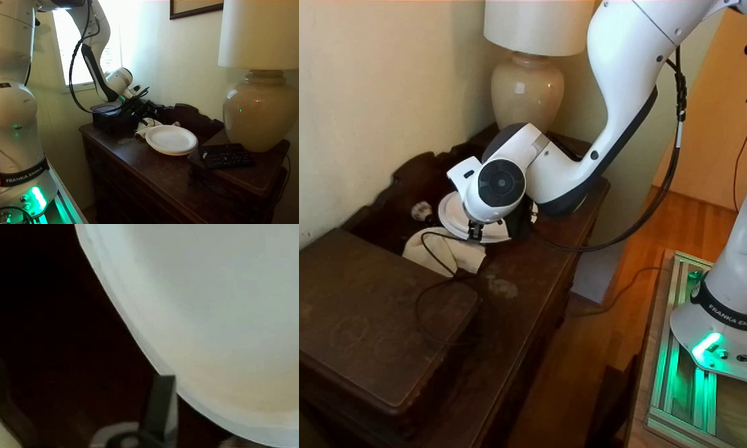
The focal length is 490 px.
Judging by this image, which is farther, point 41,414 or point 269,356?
point 41,414

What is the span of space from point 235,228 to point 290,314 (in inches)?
2.11

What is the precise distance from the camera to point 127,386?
40.2 centimetres

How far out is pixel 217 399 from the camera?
29.6 centimetres

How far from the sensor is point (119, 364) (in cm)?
41.5

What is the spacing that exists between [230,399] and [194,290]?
0.228 ft

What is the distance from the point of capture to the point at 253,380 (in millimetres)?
281

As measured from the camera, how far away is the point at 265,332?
0.863 ft

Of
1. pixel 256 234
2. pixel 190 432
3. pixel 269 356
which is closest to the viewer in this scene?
pixel 256 234

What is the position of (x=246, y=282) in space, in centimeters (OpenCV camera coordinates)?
(5.2, -2.9, 26.0)

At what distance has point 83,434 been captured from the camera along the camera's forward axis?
376 millimetres

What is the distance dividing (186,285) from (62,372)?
0.15 metres

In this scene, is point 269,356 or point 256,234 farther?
point 269,356

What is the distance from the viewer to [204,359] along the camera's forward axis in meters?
0.31

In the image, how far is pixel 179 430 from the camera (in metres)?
0.37

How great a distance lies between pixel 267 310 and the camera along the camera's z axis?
255mm

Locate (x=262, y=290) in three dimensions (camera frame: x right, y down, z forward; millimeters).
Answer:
(60, -24, 253)

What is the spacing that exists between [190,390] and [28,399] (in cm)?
14.5

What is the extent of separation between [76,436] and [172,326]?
0.12 metres

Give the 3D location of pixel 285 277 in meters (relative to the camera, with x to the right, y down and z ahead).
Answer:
(0.067, -0.029, 0.237)

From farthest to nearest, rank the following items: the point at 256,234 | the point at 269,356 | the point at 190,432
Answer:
the point at 190,432 > the point at 269,356 > the point at 256,234

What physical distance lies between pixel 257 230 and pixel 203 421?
0.17 metres
